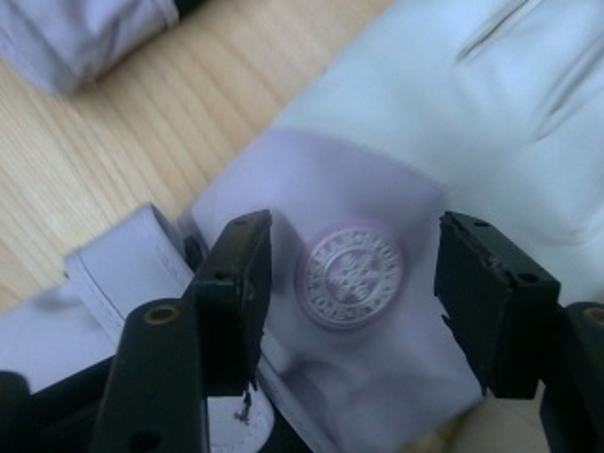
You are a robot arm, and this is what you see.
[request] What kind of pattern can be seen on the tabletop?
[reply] Wood grain
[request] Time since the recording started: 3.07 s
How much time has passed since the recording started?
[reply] 3.07 s
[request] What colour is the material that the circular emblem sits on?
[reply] It is pale purple.
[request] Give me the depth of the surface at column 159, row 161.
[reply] Roughly 16.1 centimeters.
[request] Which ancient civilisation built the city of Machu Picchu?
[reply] The Inca
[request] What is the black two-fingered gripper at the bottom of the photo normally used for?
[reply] It is used for grasping and holding objects.
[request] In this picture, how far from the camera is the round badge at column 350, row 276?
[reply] Roughly 12.3 centimeters.
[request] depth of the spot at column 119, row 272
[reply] Roughly 10.7 centimeters.
